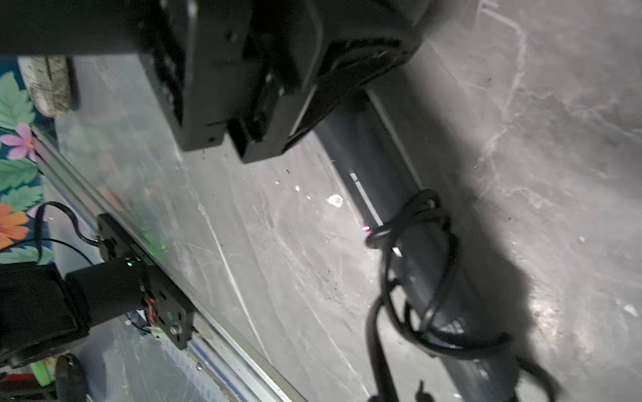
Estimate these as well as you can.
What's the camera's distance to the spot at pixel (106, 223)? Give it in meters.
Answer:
0.498 meters
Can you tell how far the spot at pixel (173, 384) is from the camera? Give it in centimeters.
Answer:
49.7 centimeters
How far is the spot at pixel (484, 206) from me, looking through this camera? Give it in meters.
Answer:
0.163 meters
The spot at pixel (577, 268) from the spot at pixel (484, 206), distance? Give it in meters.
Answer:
0.053 meters
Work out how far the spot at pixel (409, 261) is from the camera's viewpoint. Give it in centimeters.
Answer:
14.6 centimeters
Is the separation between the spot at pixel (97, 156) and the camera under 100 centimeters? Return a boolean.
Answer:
True
